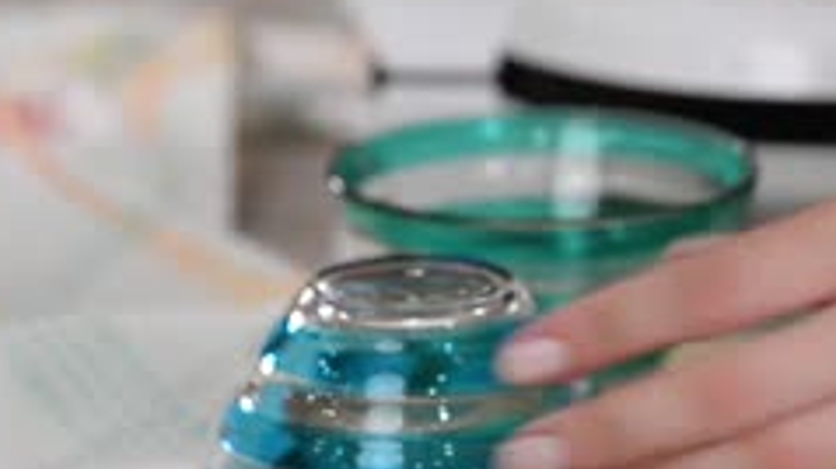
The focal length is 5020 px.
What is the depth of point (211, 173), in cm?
138.3
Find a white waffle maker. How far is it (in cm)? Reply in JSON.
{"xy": [750, 33], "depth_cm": 133.2}
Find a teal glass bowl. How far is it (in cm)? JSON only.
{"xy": [390, 428], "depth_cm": 106.8}
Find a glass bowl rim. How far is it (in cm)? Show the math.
Pixel: (512, 138)
Edge pixels: (327, 176), (757, 166)
Apparent span = √((757 − 327)² + (176 − 166)²) = 430 px
Physical span ≈ 10.6 cm
Depth = focal length × physical span ÷ apparent span = 5020 × 10.6 ÷ 430 = 123.7 cm
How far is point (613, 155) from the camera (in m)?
1.23
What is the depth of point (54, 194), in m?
1.35
